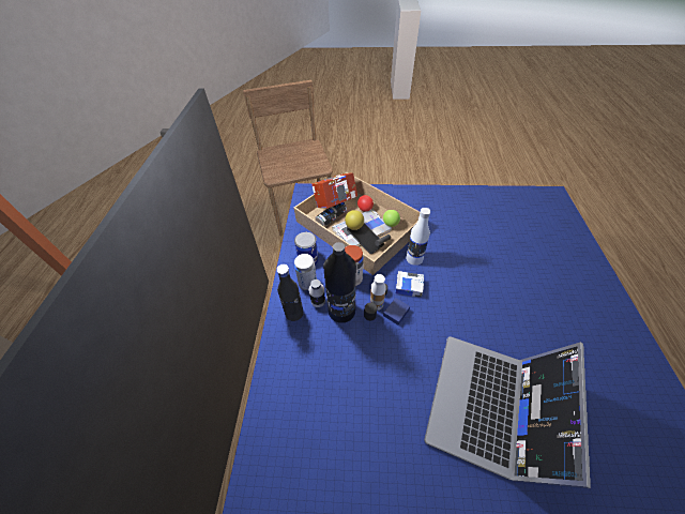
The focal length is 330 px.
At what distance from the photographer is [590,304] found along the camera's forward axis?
1053 millimetres

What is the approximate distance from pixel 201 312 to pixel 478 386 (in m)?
0.949

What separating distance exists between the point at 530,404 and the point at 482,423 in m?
0.127

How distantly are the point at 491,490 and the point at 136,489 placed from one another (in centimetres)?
89.2

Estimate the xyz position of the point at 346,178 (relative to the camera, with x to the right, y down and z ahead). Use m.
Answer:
(0.014, -0.302, 1.269)

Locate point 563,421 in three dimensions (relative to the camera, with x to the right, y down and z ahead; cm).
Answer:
(47.8, 35.5, 71.3)

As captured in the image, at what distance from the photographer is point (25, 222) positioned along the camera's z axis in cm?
154.1

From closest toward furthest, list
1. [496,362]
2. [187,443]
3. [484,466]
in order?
1. [484,466]
2. [496,362]
3. [187,443]

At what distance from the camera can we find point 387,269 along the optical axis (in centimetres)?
116.2

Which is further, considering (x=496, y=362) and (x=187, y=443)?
(x=187, y=443)

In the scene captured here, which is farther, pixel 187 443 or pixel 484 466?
pixel 187 443

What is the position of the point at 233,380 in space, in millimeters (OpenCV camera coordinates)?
(-507, 577, 1540)

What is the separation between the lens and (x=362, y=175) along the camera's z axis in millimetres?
2795

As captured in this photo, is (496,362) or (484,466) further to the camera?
(496,362)

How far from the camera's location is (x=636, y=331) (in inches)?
39.03

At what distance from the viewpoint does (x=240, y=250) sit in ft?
5.205

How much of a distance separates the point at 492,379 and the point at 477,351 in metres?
0.082

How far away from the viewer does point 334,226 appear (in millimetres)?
1278

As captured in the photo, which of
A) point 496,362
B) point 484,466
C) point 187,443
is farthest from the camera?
point 187,443

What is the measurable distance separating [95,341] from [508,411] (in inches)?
39.20

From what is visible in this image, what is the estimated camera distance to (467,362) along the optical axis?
3.054 ft

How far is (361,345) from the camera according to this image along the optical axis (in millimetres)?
984

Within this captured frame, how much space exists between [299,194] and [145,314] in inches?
30.46
